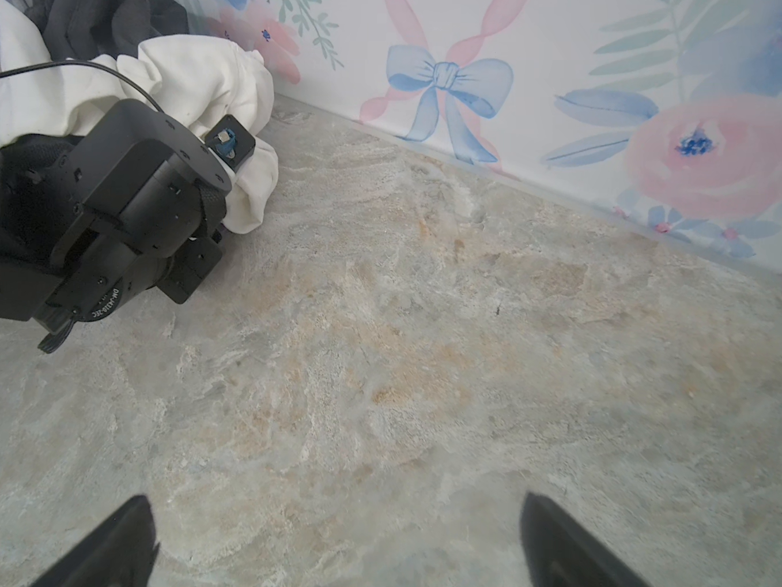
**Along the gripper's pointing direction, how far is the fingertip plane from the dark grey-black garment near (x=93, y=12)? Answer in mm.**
344 mm forward.

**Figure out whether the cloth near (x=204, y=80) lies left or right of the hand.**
That's left.

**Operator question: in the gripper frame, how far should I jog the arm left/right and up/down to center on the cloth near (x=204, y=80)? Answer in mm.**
Go 116 mm left and 92 mm up.

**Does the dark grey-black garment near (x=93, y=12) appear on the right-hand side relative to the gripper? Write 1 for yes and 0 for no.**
0

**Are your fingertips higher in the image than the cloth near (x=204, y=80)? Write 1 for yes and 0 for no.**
0.

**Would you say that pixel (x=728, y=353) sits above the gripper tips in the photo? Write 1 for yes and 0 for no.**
1.

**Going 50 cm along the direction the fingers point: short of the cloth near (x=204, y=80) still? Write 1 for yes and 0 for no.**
0

